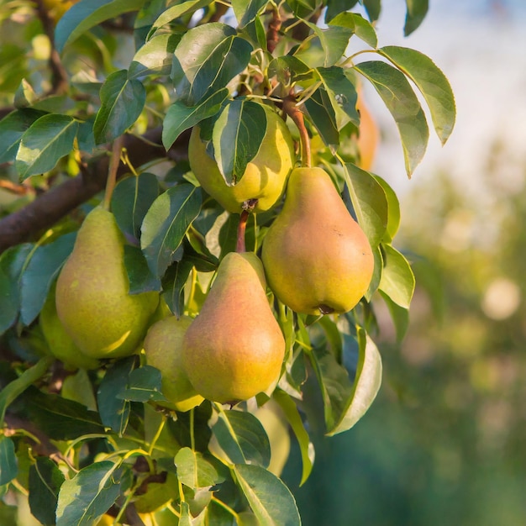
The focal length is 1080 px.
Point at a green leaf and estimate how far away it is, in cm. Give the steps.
Location: (400, 108)
Edges: (377, 60), (423, 156)
Span in pixels = √((423 − 377)² + (156 − 60)²) = 106 px
Real span ≈ 6.9 cm
Depth = focal length × real span / span in pixels = 1080 × 6.9 / 106 = 70.3 cm
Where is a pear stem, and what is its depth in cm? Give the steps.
Location: (300, 126)
Edges: (290, 92), (310, 166)
Span in pixels = √((310 − 290)² + (166 − 92)²) = 77 px
Real span ≈ 5.1 cm
Depth = focal length × real span / span in pixels = 1080 × 5.1 / 77 = 71.5 cm
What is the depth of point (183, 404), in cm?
70.6
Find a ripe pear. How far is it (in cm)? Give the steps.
Location: (234, 334)
Edges: (226, 402), (244, 254)
Span in pixels = √((244 − 226)² + (402 − 254)²) = 149 px
Real span ≈ 9.0 cm
Depth = focal length × real span / span in pixels = 1080 × 9.0 / 149 = 65.2 cm
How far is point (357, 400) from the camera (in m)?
0.732
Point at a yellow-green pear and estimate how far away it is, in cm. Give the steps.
Location: (101, 292)
Edges: (91, 212), (111, 356)
Span in pixels = √((111 − 91)² + (356 − 212)²) = 145 px
Real span ≈ 9.7 cm
Depth = focal length × real span / span in pixels = 1080 × 9.7 / 145 = 72.2 cm
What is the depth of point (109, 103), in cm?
70.9
